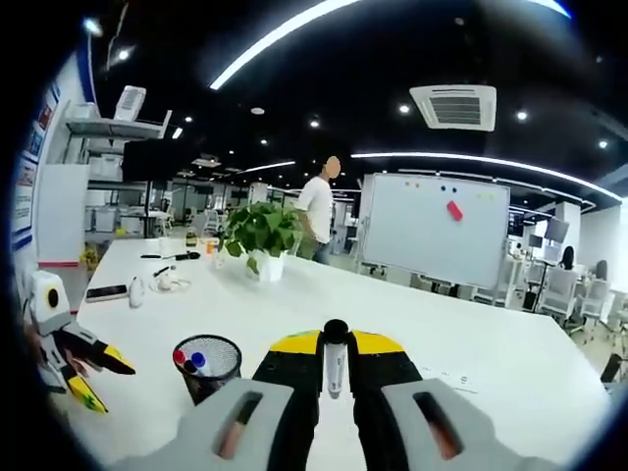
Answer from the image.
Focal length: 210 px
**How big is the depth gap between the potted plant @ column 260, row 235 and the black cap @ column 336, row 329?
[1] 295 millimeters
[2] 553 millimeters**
2

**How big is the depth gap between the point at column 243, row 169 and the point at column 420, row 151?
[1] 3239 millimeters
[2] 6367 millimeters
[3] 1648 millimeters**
3

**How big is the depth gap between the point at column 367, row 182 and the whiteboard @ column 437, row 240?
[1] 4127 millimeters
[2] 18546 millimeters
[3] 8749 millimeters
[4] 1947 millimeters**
1

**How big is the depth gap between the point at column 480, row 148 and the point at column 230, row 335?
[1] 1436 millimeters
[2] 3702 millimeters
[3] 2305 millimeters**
3

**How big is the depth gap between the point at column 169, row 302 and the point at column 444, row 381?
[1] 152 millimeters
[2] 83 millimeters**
1

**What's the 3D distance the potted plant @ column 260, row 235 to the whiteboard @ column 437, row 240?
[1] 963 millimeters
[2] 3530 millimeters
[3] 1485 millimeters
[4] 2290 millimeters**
1

